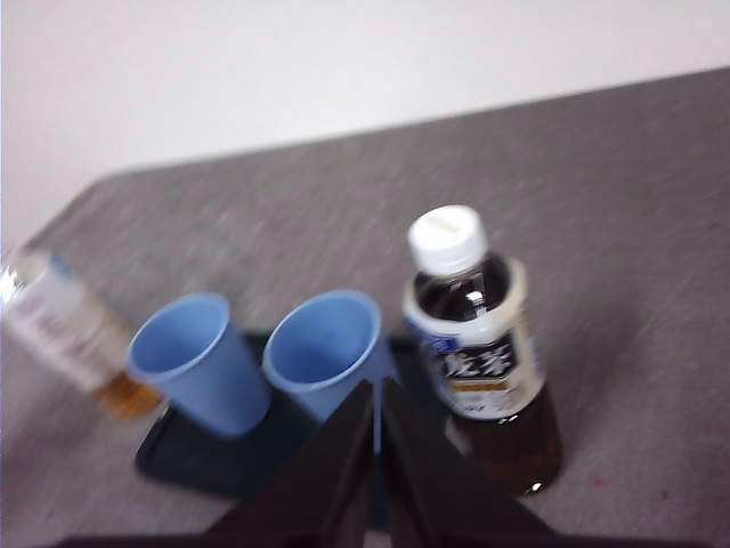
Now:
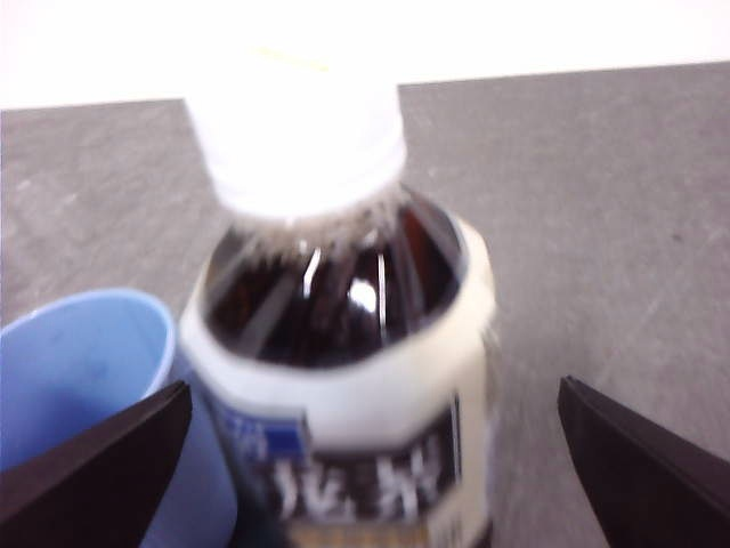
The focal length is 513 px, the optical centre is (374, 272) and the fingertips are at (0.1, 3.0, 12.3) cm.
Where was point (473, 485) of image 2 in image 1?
[525, 364]
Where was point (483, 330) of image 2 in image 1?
[521, 303]
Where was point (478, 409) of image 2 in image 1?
[523, 333]
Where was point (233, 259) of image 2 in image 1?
[424, 285]
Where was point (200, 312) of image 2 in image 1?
[414, 303]
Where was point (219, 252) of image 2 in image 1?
[417, 282]
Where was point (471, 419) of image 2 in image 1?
[520, 336]
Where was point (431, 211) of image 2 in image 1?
[498, 262]
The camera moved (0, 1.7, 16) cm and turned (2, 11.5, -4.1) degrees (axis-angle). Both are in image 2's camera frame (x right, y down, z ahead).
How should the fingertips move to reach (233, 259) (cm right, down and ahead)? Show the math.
Same point in image 1: (424, 285)
Lens distortion: small
Without the rotation = (424, 285) rotated by (-2, -11.5, 4.1) degrees = (319, 303)
Disparity in x = 319 - 233 = 86 px
Pixels from centre = 319 - 374 = -55 px
Depth = (focal length × move right - pixels from centre × move ahead) / disparity = (513 × 0 - (-55) × 16) / 86 = (0 - (-880)) / 86 = 880 / 86 = 10.2 cm
Right of the camera = (x - centre x) × depth / focal length = (233 - 374) × 10.2 / 513 = -2.8 cm
Down from the camera = (y - centre y) × depth / focal length = (259 - 272) × 10.2 / 513 = -0.3 cm
From the fingertips = (right, down, depth) - fingertips = (-2.8, -0.3, 10.2) - (0.1, 3.0, 12.3) = (-2.9, -3.3, -2.1) cm
Between the fingers? no
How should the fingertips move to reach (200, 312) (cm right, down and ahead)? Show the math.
Same point in image 1: (414, 303)
Lens distortion: small
Without the rotation = (414, 303) rotated by (-2, -11.5, 4.1) degrees = (308, 320)
Disparity in x = 308 - 200 = 108 px
Pixels from centre = 308 - 374 = -66 px
Depth = (focal length × move right - pixels from centre × move ahead) / disparity = (513 × 0 - (-66) × 16) / 108 = (0 - (-1056)) / 108 = 1056 / 108 = 9.8 cm
Right of the camera = (x - centre x) × depth / focal length = (200 - 374) × 9.8 / 513 = -3.3 cm
Down from the camera = (y - centre y) × depth / focal length = (312 - 272) × 9.8 / 513 = 0.8 cm
From the fingertips = (right, down, depth) - fingertips = (-3.3, 0.8, 9.8) - (0.1, 3.0, 12.3) = (-3.4, -2.2, -2.5) cm
Between the fingers? no
